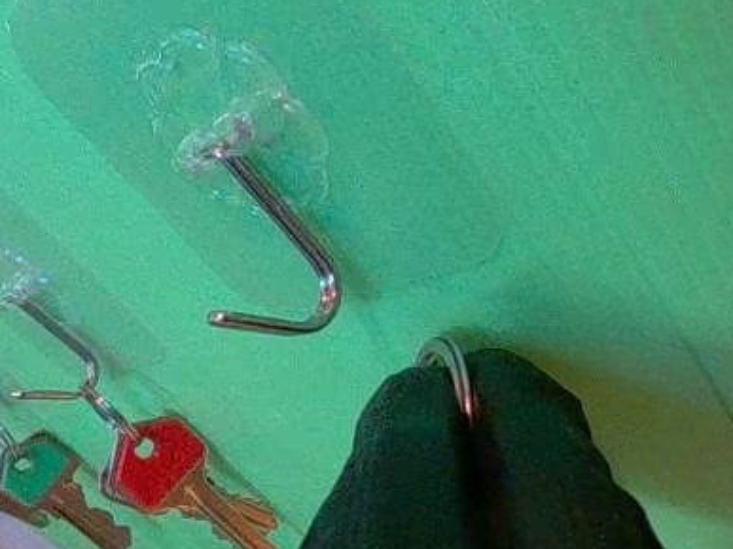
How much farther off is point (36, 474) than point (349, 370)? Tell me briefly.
Roughly 110 millimeters.

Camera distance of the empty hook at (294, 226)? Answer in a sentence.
It's 95 millimeters away.

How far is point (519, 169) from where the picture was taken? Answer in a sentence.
I'd say 76 millimeters.

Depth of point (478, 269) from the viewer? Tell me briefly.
Somewhere near 88 millimeters.

